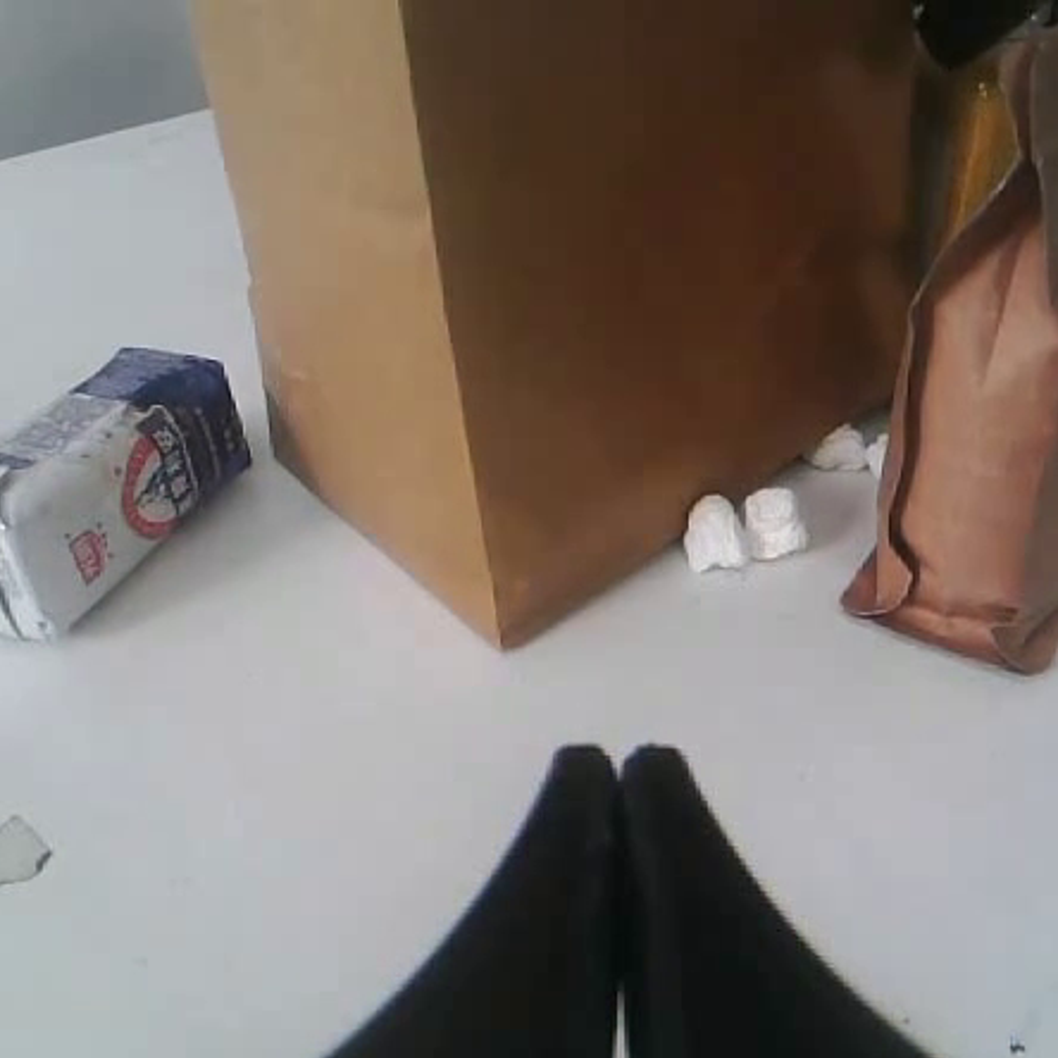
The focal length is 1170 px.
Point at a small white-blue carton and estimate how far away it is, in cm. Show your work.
Pixel: (84, 489)
Endpoints: (35, 416), (140, 563)
Apparent size = √((140 − 35)² + (563 − 416)²) = 181 px
Real size ≈ 5.6 cm
Distance from the camera = focal length × real size ÷ apparent size = 1170 × 5.6 ÷ 181 = 36.2 cm
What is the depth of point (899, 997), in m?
0.272
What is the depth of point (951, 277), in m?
0.303
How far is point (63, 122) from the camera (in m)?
0.766
